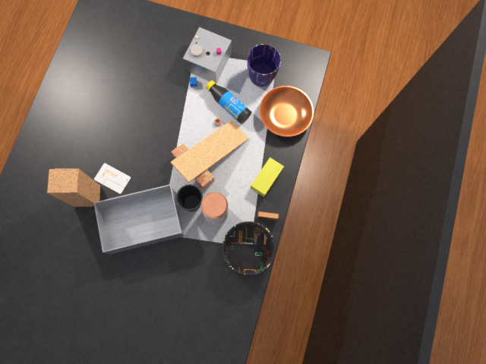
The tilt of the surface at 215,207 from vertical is 90 deg.
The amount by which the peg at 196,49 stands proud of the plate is 1.0 cm.
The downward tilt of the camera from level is 76 deg.
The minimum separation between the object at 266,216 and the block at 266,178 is 4.8 cm.
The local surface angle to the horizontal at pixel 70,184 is 0 deg.
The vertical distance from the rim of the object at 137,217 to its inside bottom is 6.7 cm.
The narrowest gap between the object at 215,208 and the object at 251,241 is 3.0 cm.
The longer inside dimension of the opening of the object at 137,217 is 19.4 cm.
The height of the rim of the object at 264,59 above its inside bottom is 9.1 cm.
